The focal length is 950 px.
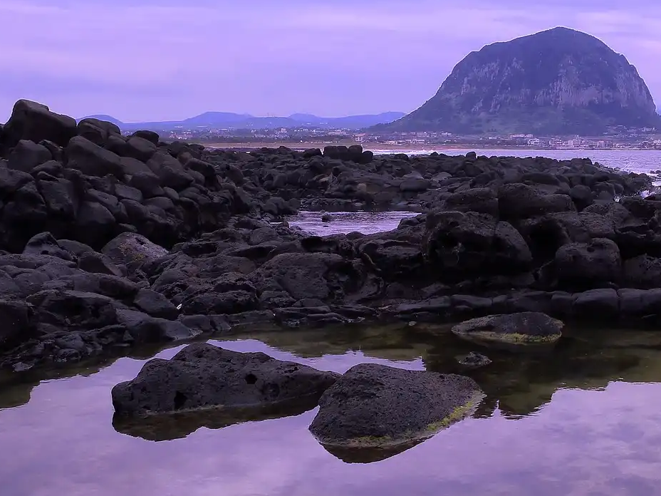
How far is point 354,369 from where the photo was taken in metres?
8.96

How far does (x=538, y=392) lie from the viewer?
31.6ft

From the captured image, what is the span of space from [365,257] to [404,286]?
36.6 inches

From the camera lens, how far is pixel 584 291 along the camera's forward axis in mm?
13707

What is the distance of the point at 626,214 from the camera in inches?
611

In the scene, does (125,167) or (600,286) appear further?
(125,167)

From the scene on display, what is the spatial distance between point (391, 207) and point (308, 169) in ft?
22.3

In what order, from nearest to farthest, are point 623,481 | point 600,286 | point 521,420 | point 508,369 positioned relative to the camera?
point 623,481 → point 521,420 → point 508,369 → point 600,286

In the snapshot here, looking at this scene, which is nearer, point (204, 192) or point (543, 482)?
point (543, 482)

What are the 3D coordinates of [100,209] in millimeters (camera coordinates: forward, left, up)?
(19410, 4526, 770)

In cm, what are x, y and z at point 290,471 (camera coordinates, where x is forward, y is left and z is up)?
(754, 31, -174)

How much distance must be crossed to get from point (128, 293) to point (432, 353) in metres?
4.77

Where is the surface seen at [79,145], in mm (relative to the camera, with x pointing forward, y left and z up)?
(23565, 5982, 2455)

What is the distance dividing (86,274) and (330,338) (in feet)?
12.8

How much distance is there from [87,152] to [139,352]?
40.7 feet

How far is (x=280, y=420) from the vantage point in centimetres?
889

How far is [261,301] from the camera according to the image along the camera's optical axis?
14070 mm

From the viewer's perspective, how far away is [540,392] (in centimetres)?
963

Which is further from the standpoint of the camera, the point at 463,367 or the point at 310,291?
the point at 310,291

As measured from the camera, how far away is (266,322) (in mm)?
13521

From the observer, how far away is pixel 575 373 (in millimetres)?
10390

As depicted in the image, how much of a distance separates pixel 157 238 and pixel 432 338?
9924 mm

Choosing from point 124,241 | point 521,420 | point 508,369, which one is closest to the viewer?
point 521,420
